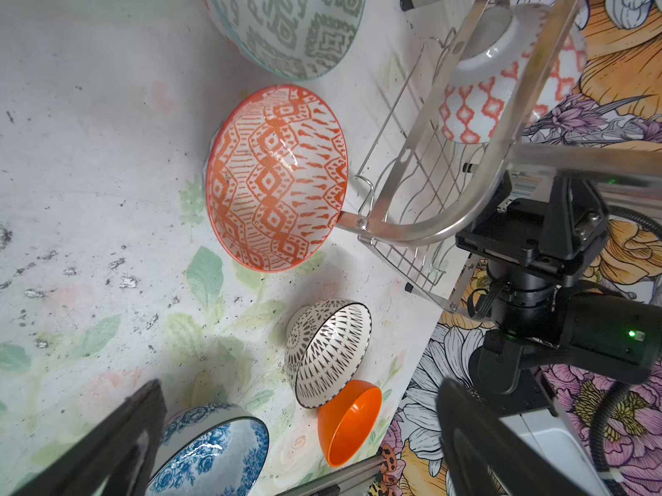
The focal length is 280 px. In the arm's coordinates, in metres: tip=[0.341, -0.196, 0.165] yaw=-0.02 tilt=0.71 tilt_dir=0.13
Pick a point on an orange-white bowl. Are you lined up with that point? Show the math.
Orange-white bowl: pixel (276, 176)
Spot straight below the gripper: (161, 251)
Error right in the picture ~ 0.094 m
Error up in the picture ~ 0.042 m
Picture right, in the arm's axes = (cos(yaw), sin(yaw)) = (cos(-0.02), sin(-0.02)) = (1.000, -0.020)
Picture up, in the arm's axes = (-sin(yaw), cos(yaw)) = (0.020, 1.000)
Move = error right * picture right + error up * picture up = 0.094 * (1.000, -0.020) + 0.042 * (0.020, 1.000) = (0.095, 0.040) m
Target = tip + move = (0.341, -0.196) + (0.095, 0.040) = (0.436, -0.156) m
Length of the move = sqrt(0.095**2 + 0.040**2) = 0.103 m
Lined up (within 0.02 m)? 0.103 >= 0.02, so no
